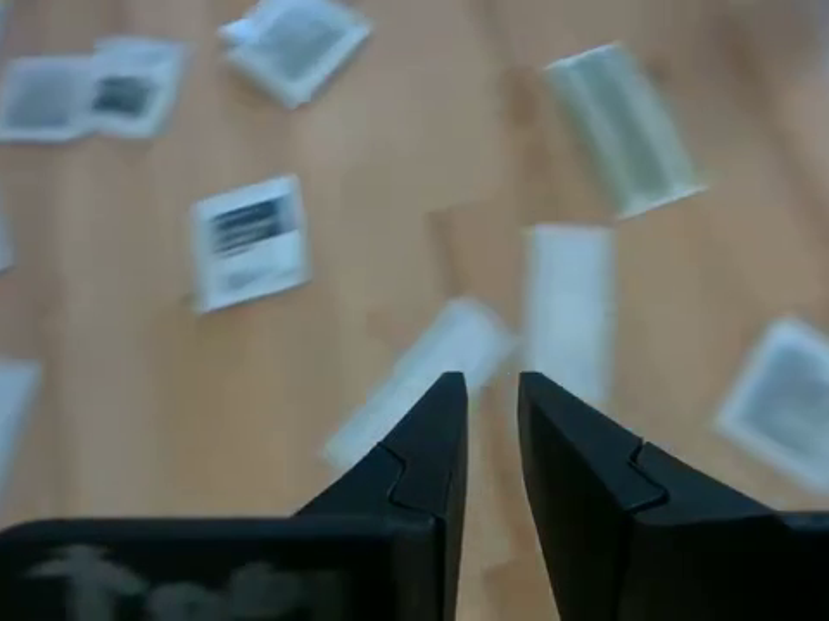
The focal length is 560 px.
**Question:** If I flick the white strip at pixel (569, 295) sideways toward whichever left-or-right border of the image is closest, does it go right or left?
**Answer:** Right.

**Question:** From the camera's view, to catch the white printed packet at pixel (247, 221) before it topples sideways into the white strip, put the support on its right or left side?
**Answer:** Right.

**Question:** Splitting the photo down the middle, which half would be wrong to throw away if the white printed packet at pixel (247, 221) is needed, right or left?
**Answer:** Left.

